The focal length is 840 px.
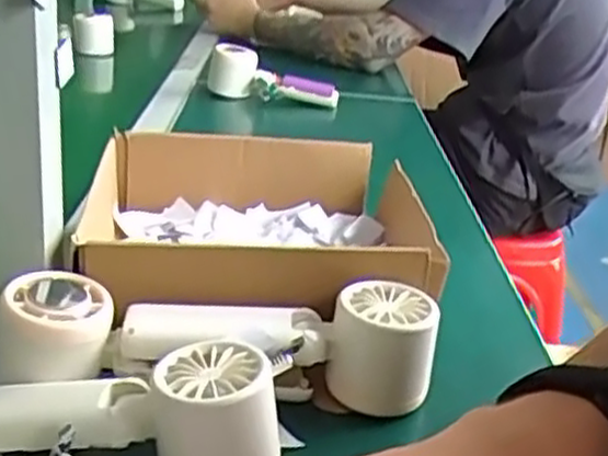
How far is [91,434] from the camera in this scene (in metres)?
0.374

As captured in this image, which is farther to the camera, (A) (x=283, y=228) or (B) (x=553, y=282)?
(B) (x=553, y=282)

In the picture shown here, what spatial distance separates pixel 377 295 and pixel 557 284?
1135 mm

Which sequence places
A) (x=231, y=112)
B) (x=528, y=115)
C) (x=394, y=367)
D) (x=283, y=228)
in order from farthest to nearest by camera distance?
(x=528, y=115) > (x=231, y=112) > (x=283, y=228) > (x=394, y=367)

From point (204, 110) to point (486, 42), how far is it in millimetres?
505

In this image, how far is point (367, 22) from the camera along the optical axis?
1253mm

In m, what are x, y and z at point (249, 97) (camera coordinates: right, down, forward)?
(-0.068, -0.164, 1.046)

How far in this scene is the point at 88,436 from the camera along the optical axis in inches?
14.71

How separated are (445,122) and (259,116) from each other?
0.592m

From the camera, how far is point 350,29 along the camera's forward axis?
126.5cm

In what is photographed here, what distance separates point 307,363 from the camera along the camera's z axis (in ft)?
1.457

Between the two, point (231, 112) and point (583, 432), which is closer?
point (583, 432)

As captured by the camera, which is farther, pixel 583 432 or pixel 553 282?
pixel 553 282

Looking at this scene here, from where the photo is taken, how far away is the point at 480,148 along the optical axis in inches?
55.52

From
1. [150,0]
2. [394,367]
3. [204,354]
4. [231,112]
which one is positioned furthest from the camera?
[150,0]

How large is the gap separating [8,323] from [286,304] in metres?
0.146

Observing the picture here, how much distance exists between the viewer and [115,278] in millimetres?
446

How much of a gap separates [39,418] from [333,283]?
16.9cm

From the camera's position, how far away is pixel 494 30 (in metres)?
1.286

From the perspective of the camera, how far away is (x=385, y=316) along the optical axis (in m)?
0.440

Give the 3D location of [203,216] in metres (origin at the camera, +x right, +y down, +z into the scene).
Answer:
(-0.075, -0.009, 0.627)

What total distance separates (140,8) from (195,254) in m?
1.491

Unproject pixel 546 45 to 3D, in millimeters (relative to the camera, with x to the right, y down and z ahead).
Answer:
(379, -285, 1317)
